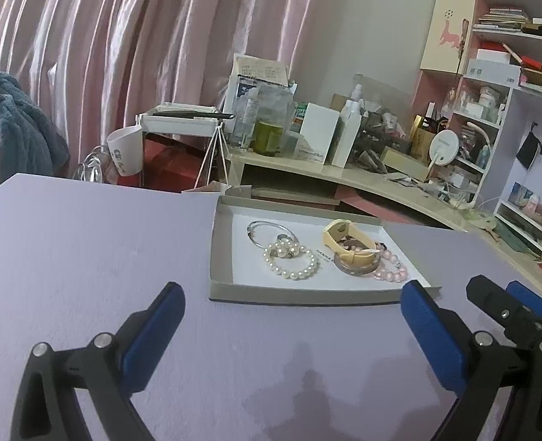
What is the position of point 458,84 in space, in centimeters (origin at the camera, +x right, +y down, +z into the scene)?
(82.6, -61.0, 83.5)

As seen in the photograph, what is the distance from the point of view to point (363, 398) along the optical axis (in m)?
0.173

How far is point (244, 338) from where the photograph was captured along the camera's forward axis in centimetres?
21.3

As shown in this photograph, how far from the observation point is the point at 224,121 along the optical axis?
75.7cm

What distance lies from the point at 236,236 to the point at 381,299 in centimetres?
20.2

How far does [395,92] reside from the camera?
1070mm

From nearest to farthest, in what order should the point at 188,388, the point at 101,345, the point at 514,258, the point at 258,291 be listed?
the point at 101,345 < the point at 188,388 < the point at 258,291 < the point at 514,258

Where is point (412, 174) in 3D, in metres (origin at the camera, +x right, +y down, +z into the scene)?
(0.594, -0.192, 0.983)

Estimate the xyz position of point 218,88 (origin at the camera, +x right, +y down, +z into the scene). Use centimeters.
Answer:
(-21.7, -51.8, 93.3)

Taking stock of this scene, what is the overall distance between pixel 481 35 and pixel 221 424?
1492 mm

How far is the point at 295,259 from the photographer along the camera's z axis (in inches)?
13.14

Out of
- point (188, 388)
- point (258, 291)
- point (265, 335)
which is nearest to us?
point (188, 388)

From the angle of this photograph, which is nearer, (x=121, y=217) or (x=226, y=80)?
(x=121, y=217)

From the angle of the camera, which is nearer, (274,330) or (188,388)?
(188,388)

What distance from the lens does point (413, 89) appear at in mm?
1098

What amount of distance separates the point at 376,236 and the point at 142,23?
40.36 inches

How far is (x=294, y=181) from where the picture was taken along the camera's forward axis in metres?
0.861

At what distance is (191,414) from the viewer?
14.1 centimetres

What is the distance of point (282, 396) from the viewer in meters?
0.169

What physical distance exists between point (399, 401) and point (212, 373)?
16.1cm

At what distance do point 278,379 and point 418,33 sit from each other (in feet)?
5.009

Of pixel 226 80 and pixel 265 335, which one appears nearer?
pixel 265 335

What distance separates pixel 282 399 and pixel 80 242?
0.278m
